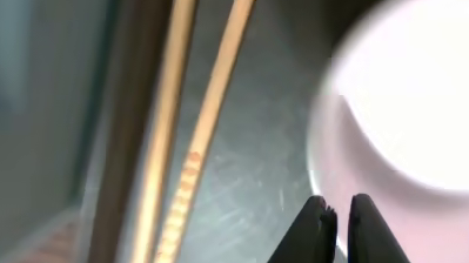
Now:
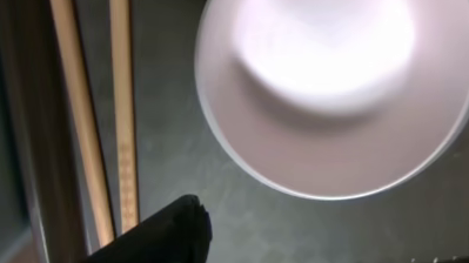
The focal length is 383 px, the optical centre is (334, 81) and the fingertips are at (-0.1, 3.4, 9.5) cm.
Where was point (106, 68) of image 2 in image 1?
[206, 68]
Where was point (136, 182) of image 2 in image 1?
[194, 194]
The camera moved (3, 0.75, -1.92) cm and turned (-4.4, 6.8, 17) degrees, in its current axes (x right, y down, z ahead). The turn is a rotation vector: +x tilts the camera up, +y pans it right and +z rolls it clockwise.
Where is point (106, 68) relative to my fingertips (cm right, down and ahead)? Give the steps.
Match in image 1: (206, 68)
Lens distortion: small
Corrected for the turn = (206, 68) rotated by (4.4, -6.8, -17) degrees = (151, 84)
Disparity in x = 151 - 106 = 45 px
Pixels from centre = 151 - 334 = -183 px
Depth = (focal length * move right - pixels from centre * move ahead) / disparity = (383 * 3 - (-183) * (-1.92)) / 45 = (1149 - 351.36) / 45 = 797.64 / 45 = 17.7 cm
Right of the camera = (x - centre x) * depth / focal length = (106 - 334) * 17.7 / 383 = -10.5 cm
Down from the camera = (y - centre y) * depth / focal length = (68 - 81) * 17.7 / 383 = -0.6 cm
From the fingertips = (right, down, depth) - fingertips = (-10.5, -0.6, 17.7) - (-0.1, 3.4, 9.5) = (-10.4, -4.0, 8.2) cm
Would closing now pinch that exact spot? no
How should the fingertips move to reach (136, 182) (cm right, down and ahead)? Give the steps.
Match in image 1: (194, 194)
Lens distortion: small
Corrected for the turn = (194, 194) rotated by (4.4, -6.8, -17) degrees = (181, 211)
Disparity in x = 181 - 136 = 45 px
Pixels from centre = 181 - 334 = -153 px
Depth = (focal length * move right - pixels from centre * move ahead) / disparity = (383 * 3 - (-153) * (-1.92)) / 45 = (1149 - 293.76) / 45 = 855.24 / 45 = 19.0 cm
Right of the camera = (x - centre x) * depth / focal length = (136 - 334) * 19.0 / 383 = -9.8 cm
Down from the camera = (y - centre y) * depth / focal length = (182 - 81) * 19.0 / 383 = 5.0 cm
From the fingertips = (right, down, depth) - fingertips = (-9.8, 5.0, 19.0) - (-0.1, 3.4, 9.5) = (-9.7, 1.6, 9.5) cm
Would closing now pinch that exact spot? no
